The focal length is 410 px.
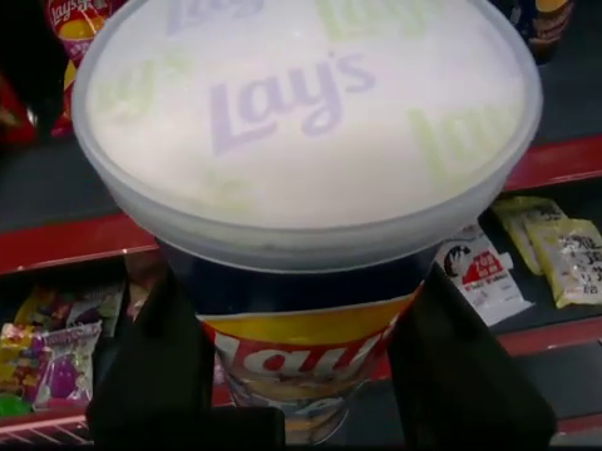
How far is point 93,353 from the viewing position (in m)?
0.688

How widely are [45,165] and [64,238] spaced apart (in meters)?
0.125

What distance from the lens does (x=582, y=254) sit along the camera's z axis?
31.59 inches

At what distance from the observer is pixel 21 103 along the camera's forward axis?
0.495 m

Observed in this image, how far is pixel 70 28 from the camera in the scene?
437mm

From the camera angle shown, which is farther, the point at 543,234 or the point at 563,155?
the point at 543,234

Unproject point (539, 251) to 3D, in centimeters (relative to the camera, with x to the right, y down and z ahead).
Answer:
(45.4, 5.0, 81.0)

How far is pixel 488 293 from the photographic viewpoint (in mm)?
745

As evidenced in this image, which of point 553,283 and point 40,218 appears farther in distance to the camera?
point 553,283

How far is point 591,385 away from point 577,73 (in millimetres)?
886

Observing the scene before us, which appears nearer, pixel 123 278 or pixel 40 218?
pixel 40 218

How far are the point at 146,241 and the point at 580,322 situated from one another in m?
0.742

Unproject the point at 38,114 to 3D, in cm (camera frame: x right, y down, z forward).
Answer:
(-34.5, -14.6, 50.6)

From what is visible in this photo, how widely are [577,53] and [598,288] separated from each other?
0.439 meters

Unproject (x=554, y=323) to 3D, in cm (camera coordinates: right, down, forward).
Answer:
(43.6, 17.1, 73.3)

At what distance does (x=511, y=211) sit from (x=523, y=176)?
531 mm

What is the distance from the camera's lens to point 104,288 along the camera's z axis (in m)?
0.813

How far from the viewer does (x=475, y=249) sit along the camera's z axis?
2.571 ft

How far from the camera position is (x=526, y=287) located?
77.8 centimetres

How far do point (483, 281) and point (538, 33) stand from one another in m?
0.415

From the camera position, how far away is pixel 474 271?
760 mm
